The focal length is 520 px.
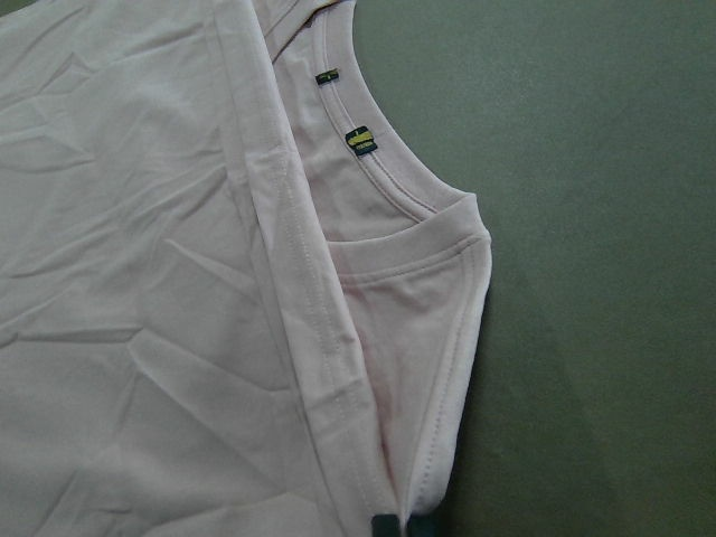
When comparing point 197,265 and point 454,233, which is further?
point 197,265

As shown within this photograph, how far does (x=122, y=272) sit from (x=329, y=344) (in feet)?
0.417

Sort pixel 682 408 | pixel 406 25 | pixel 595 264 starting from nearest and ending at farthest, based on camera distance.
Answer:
pixel 682 408
pixel 595 264
pixel 406 25

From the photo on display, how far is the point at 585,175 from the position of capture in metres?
0.223

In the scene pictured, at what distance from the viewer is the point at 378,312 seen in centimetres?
22.0

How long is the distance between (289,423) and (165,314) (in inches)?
3.29

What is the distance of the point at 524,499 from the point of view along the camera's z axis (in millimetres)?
181

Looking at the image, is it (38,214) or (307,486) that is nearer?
(307,486)

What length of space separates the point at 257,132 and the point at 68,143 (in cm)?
13.4

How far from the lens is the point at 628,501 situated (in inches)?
6.82

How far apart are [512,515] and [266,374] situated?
111 millimetres

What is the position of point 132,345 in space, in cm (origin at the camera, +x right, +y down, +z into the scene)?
(-10.8, 3.7, 24.6)

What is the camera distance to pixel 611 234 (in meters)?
0.211

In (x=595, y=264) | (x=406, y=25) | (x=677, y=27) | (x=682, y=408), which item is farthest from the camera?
(x=406, y=25)

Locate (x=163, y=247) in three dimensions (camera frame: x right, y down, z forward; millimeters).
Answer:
(-99, -10, 262)

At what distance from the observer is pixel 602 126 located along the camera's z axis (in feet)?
0.754

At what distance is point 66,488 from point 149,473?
0.136ft

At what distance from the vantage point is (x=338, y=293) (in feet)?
0.693

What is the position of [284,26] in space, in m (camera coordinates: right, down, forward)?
(-0.044, -0.142, 0.306)

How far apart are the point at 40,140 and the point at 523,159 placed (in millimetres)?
285

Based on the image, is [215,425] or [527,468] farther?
[215,425]

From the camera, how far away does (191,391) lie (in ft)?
0.750

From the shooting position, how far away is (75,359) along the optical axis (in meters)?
0.251
